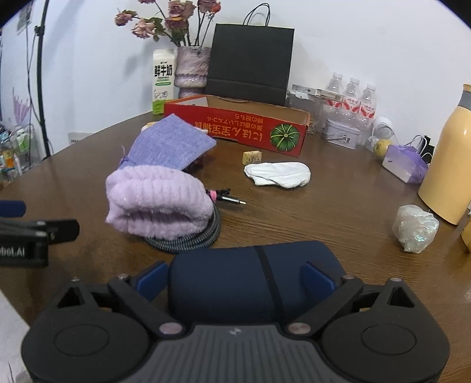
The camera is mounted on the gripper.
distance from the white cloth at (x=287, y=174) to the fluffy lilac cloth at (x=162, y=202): 21.1 cm
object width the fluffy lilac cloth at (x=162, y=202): 6.3 cm
